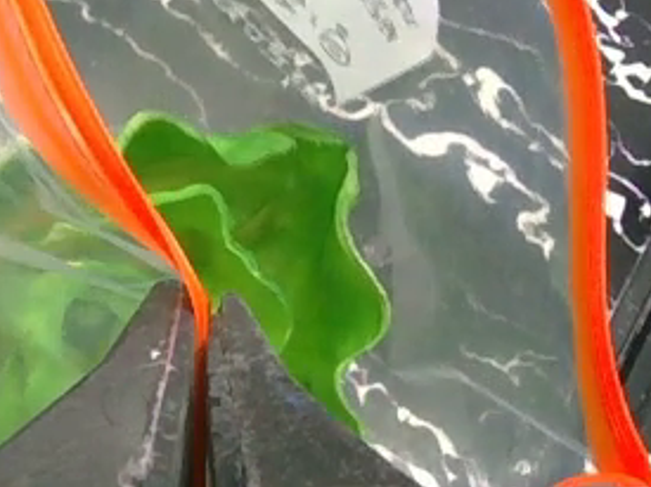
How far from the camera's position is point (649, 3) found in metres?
0.545

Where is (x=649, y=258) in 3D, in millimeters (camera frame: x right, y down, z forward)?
(145, 6, 482)

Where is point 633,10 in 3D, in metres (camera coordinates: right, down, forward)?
(0.157, -0.120, 0.539)

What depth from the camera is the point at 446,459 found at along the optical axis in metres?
0.415

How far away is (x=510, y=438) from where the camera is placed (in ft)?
1.401

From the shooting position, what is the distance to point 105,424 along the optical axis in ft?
0.304

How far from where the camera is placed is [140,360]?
0.111 m

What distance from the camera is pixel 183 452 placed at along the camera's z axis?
0.087 m

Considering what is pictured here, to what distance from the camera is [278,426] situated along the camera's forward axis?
9.3cm

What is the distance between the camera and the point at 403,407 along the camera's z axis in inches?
16.47

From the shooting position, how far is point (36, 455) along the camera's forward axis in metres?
0.085
